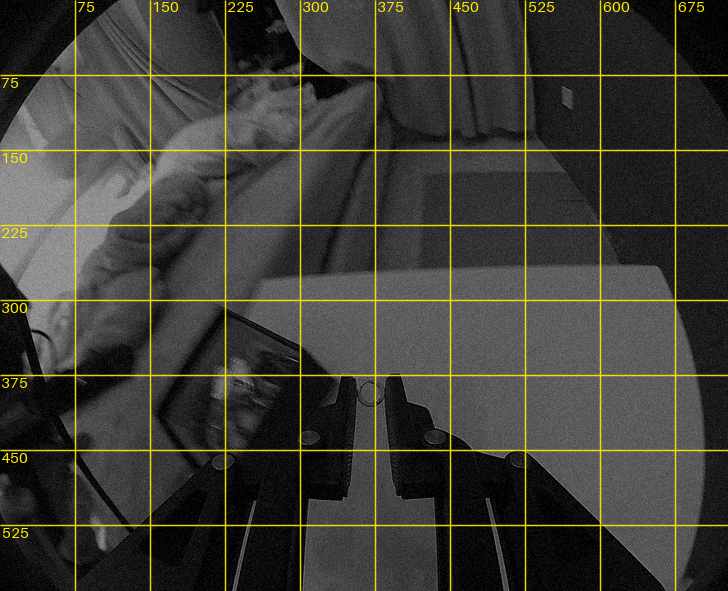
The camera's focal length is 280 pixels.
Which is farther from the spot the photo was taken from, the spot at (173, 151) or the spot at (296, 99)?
the spot at (173, 151)
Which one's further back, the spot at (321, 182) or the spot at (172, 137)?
the spot at (172, 137)
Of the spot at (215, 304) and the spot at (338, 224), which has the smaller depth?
the spot at (215, 304)
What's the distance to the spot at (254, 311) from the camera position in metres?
about 0.291 m
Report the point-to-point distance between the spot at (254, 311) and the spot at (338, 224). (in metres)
about 0.396 m
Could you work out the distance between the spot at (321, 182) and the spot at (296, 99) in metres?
about 0.625 m
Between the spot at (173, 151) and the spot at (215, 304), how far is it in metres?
about 1.512 m
